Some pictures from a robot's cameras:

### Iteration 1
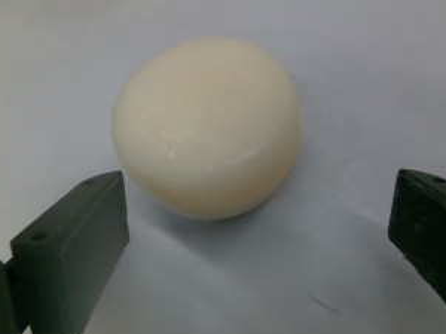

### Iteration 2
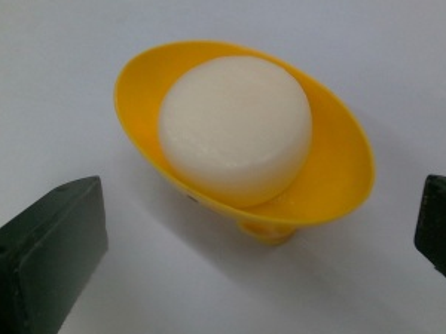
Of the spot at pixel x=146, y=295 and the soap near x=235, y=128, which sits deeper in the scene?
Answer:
the spot at pixel x=146, y=295
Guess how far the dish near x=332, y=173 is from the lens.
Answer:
14.2 cm
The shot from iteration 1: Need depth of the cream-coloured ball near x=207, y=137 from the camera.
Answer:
10.1 cm
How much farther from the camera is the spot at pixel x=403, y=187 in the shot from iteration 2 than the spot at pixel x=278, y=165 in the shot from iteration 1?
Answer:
6.7 cm
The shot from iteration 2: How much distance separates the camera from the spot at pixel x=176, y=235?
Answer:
17.6 cm
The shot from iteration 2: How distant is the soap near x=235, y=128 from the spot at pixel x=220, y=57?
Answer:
5.1 cm
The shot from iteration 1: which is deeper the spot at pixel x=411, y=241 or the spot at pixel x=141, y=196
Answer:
the spot at pixel x=141, y=196
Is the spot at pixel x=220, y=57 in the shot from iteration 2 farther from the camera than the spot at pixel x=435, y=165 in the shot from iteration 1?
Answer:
yes
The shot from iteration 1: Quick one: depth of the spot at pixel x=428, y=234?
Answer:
7.6 cm
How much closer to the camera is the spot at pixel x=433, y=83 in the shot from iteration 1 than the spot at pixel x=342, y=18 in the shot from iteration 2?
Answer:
9.4 cm
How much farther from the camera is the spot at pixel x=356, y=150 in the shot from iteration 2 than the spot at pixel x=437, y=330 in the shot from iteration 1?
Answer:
3.6 cm
